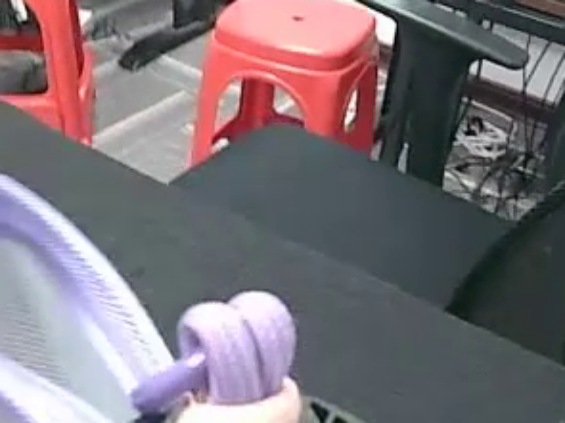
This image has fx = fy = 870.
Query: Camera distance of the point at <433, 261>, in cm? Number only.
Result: 97.2
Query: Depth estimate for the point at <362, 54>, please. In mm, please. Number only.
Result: 1614
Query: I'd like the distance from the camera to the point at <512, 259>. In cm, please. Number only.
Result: 73.2
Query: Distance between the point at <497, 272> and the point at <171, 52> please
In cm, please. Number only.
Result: 178.2
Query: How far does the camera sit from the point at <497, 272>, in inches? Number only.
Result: 29.6
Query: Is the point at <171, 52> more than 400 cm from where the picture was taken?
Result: no
